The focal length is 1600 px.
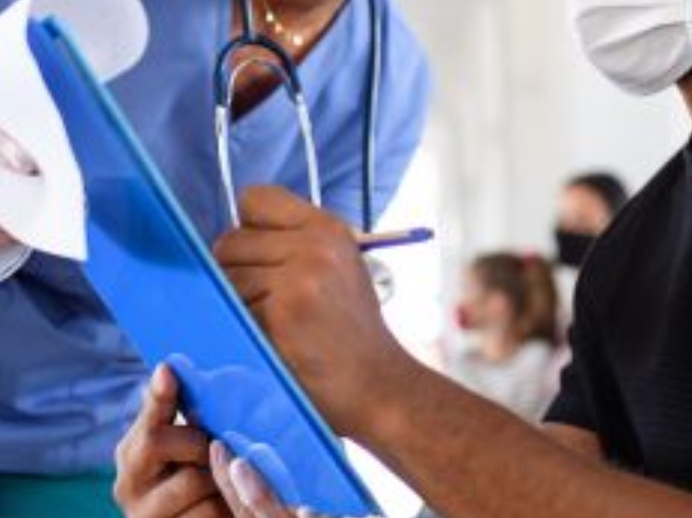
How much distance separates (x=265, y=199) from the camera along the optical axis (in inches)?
25.7

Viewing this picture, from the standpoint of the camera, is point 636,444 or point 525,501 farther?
point 636,444

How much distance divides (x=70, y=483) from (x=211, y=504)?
56 centimetres

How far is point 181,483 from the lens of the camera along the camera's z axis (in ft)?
2.58

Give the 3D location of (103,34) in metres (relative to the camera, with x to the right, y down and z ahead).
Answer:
(-0.10, -0.09, 0.67)

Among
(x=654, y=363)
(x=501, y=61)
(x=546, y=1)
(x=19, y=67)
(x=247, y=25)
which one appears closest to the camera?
(x=19, y=67)

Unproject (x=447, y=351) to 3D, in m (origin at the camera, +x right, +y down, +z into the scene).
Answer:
(0.46, 0.41, 7.19)

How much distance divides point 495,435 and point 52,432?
0.72m

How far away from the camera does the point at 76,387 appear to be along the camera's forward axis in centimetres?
133

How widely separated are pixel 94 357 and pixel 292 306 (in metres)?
0.74

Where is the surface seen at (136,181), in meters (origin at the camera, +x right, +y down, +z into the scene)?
(-0.07, -0.03, 0.55)

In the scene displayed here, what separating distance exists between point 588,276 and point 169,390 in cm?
42

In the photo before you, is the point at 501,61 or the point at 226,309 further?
the point at 501,61

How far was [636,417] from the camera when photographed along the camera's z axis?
956 mm

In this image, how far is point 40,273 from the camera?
128 centimetres

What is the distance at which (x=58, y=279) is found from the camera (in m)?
1.29

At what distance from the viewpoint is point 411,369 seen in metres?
0.64

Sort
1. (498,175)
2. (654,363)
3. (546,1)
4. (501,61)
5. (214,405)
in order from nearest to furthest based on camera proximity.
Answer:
1. (214,405)
2. (654,363)
3. (546,1)
4. (501,61)
5. (498,175)

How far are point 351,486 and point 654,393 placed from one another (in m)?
0.39

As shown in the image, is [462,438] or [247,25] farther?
[247,25]

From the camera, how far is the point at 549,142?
19.9 feet

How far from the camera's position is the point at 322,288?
62cm

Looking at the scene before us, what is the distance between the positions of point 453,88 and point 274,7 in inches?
422
